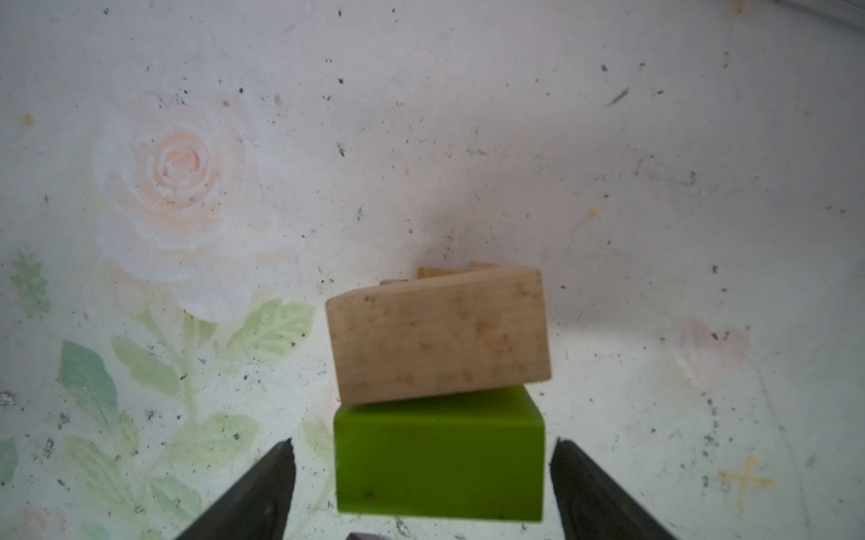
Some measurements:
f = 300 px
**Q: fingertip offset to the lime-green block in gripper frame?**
7 mm to the right, 9 mm up, 6 mm back

